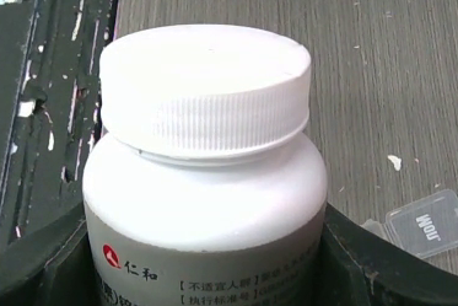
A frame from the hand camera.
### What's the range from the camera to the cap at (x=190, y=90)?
Maybe 7.5 cm.

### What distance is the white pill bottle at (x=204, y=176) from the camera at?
It's 8.1 cm away.

